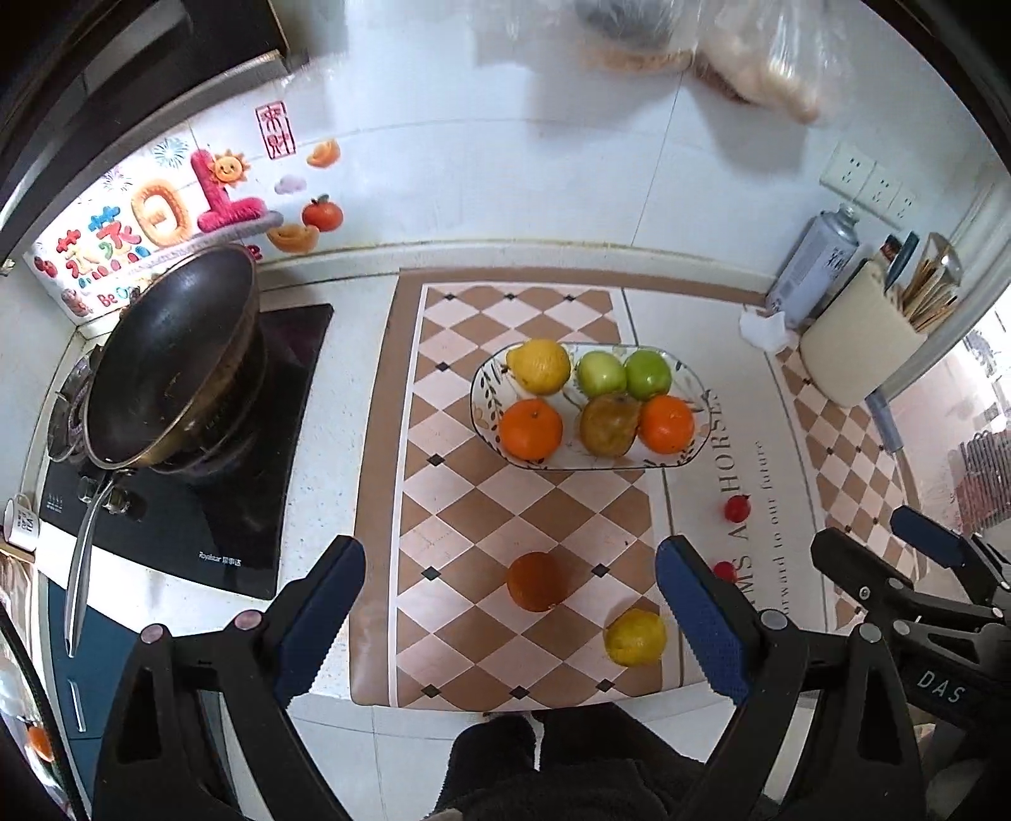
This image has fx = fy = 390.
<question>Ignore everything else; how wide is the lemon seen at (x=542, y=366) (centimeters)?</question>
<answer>5.9 cm.</answer>
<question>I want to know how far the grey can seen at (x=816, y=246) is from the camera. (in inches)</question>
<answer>15.3 in.</answer>
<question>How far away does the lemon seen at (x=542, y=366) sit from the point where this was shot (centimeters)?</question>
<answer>39.1 cm.</answer>
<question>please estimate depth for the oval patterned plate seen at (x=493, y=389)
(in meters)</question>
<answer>0.431 m.</answer>
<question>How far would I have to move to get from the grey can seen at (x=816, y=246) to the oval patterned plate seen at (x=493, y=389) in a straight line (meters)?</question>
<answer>0.526 m.</answer>
